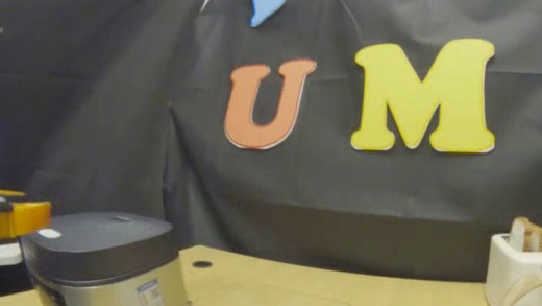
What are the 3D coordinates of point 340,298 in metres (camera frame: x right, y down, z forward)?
(0.127, 0.339, 0.648)

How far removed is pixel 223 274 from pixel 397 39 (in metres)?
0.82

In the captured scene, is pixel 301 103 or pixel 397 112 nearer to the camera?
pixel 397 112

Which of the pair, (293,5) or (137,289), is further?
(293,5)

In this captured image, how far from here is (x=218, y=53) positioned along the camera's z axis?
4.134 ft

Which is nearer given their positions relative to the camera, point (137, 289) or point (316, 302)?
point (137, 289)

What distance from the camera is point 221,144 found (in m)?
1.15

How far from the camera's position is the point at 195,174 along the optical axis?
1.23 meters

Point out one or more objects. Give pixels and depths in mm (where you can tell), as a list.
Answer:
- toaster (507, 266): 432 mm
- rice cooker (106, 282)

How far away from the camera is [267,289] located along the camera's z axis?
0.73 m

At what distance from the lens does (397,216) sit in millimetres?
752

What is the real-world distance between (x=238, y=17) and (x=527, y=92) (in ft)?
3.44

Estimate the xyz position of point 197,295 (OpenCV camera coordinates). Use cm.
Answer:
(-18.9, 33.5, 69.8)

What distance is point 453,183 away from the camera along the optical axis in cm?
67.7

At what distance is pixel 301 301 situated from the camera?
0.65 metres

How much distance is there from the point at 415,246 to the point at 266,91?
67.7cm

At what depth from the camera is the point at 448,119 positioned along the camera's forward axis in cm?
70.2

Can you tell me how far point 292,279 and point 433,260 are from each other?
13.66 inches
